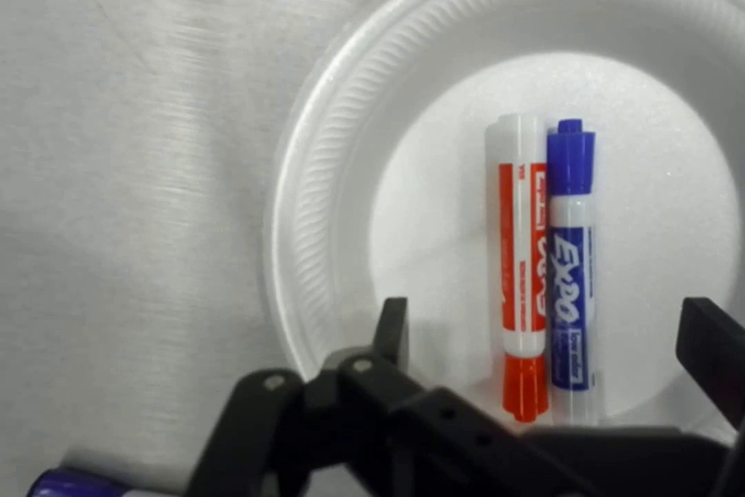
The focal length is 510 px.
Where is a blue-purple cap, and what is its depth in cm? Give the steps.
Location: (571, 142)
Edge pixels: (571, 119), (571, 195)
Size in pixels = 195 - 119 = 76 px
Physical size ~ 2.8 cm
Distance from the camera = focal length * physical size / size in pixels = 510 * 2.8 / 76 = 18.8 cm
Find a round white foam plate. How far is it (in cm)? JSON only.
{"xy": [697, 80], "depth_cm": 19.7}
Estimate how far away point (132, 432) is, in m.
0.209
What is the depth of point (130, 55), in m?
0.187
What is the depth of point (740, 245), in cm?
20.9
